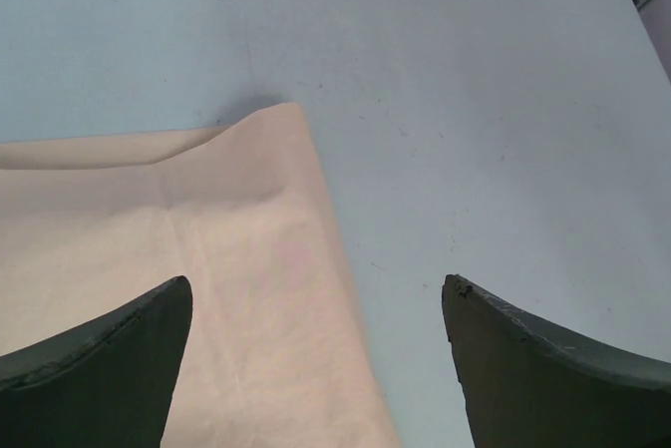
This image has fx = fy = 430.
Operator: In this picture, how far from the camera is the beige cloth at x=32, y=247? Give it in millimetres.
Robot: Roughly 320 mm.
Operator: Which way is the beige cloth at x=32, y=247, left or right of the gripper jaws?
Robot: I'm going with left.
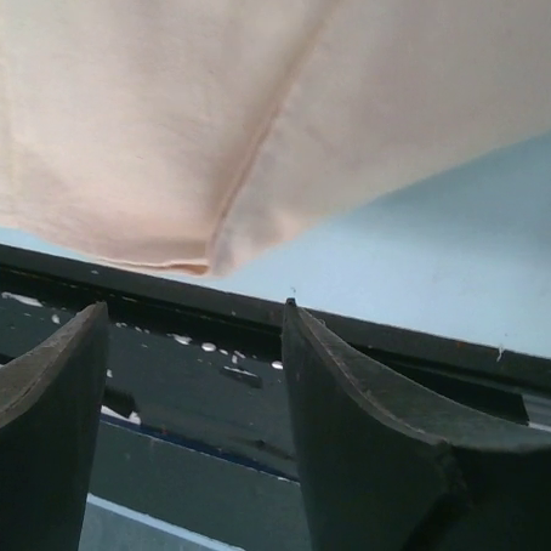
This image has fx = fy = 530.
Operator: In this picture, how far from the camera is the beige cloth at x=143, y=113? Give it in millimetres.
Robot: Roughly 207 mm.
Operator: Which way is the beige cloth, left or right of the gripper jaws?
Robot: I'm going with left.
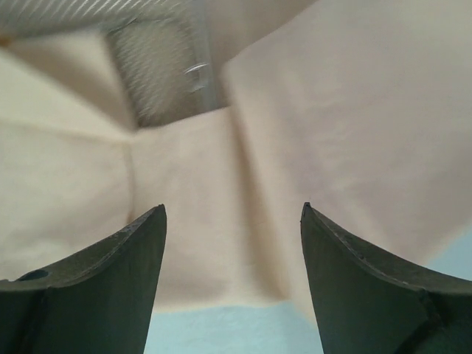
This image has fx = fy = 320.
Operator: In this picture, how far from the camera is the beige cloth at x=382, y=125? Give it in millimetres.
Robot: Roughly 290 mm.
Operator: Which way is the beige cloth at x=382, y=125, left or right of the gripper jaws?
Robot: I'm going with right.
